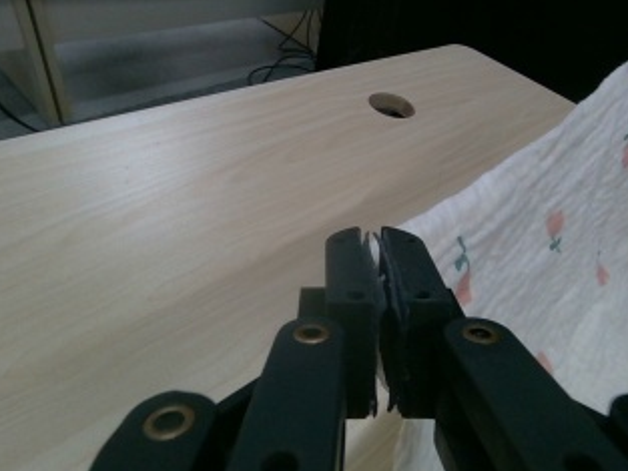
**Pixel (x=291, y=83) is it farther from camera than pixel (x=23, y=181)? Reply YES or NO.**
YES

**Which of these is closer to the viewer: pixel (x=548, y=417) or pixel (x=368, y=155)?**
pixel (x=548, y=417)

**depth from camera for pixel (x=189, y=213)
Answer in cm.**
29.3

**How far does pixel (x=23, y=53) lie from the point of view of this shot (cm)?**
121.6

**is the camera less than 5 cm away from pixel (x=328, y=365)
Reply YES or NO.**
NO

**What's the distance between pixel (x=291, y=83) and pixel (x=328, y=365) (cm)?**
41.5

